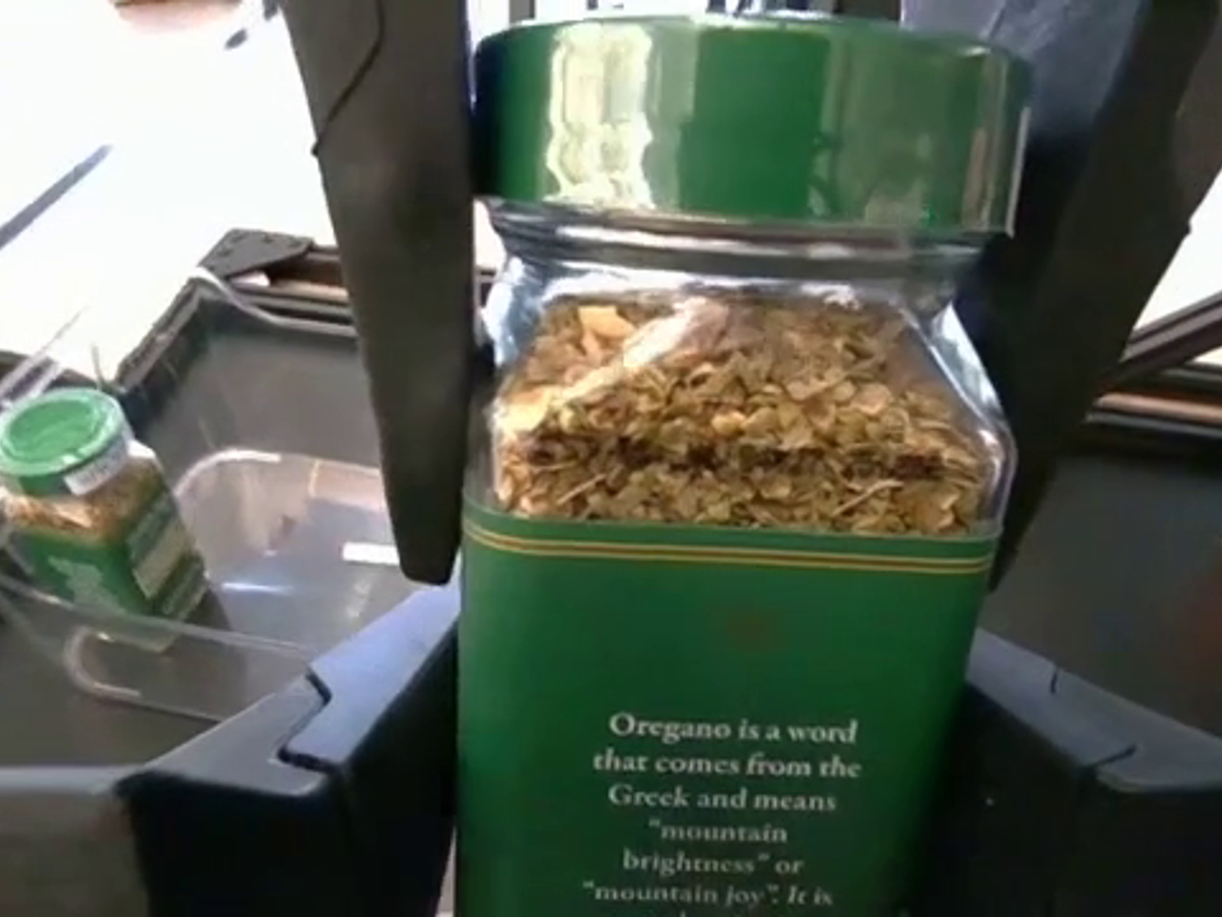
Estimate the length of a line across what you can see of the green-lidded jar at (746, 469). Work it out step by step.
Real size ~ 4.3 cm
Opposite edges: (479, 461), (1009, 477)
Size in the image = sqrt((1009 - 479)**2 + (477 - 461)**2) = 530 px
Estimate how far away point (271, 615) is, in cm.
36.5
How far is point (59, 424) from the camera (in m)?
0.288
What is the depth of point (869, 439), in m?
0.064
